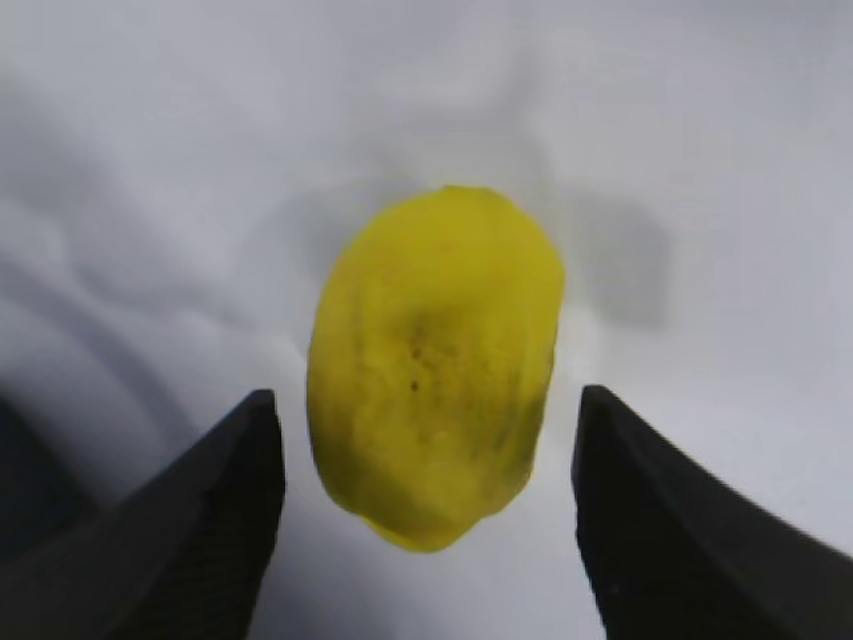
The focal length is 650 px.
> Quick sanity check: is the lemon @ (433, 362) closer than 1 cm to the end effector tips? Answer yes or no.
No.
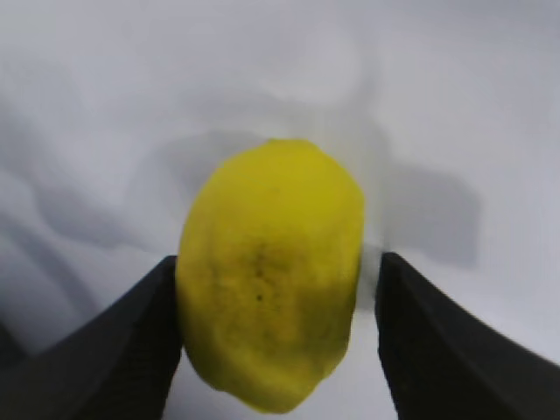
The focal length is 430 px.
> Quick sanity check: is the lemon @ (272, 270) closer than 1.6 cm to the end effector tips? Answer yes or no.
No.
